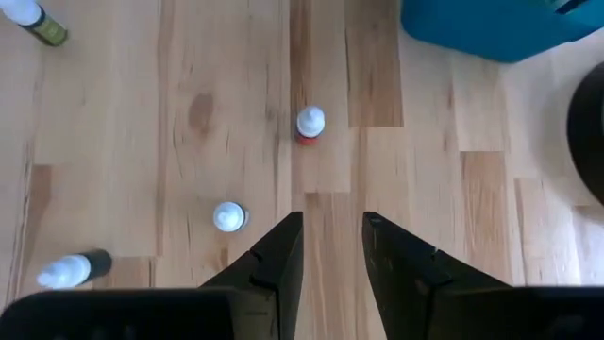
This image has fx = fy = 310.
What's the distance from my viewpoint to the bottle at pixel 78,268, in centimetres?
approx. 17 centimetres
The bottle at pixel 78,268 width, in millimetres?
approx. 17 millimetres
